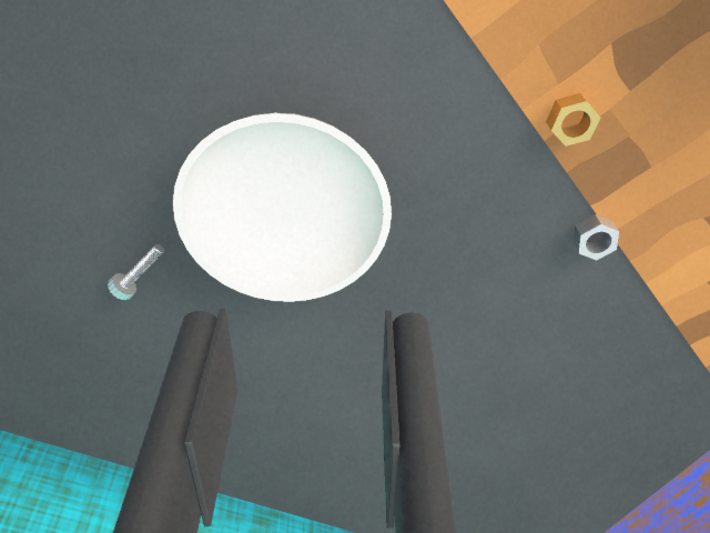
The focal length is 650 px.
In this image, the depth of the bolt at (128, 280) is roughly twenty-eight centimetres.
In the real scene, the nut at (601, 243) and the bowl at (282, 207) are separated by fourteen centimetres, point to point.
The surface at (260, 184) is at a depth of twenty-six centimetres.
Looking through the camera, the bowl at (282, 207) is about twenty-seven centimetres away.
